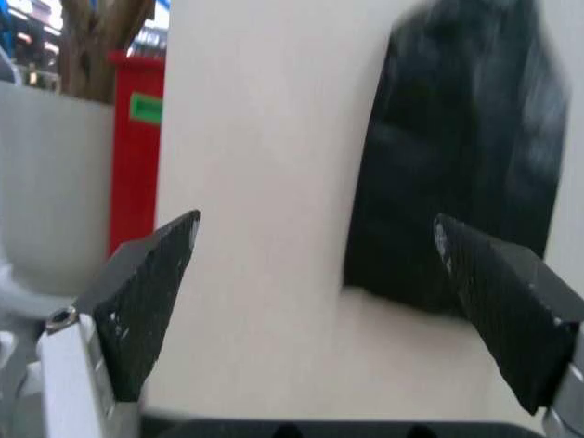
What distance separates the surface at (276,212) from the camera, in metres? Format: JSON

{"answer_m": 0.520}

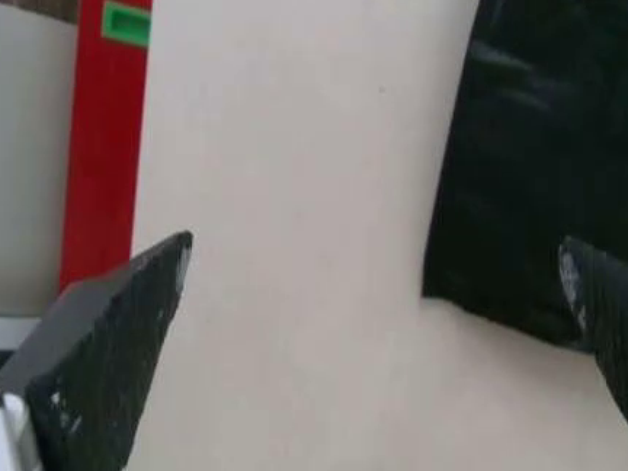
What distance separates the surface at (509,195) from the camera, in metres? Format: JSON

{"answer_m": 0.482}

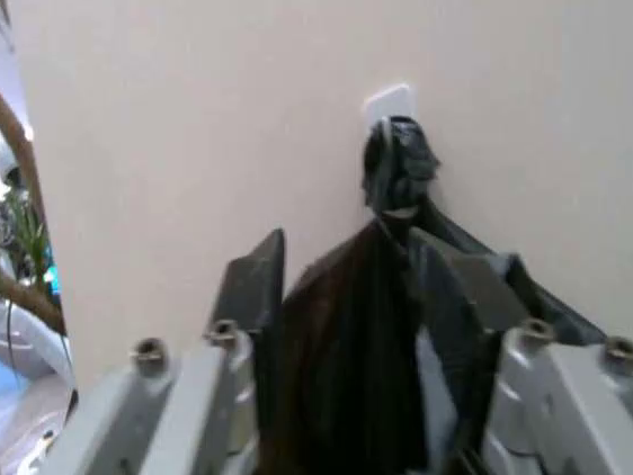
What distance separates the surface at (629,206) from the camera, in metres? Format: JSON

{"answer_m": 0.288}

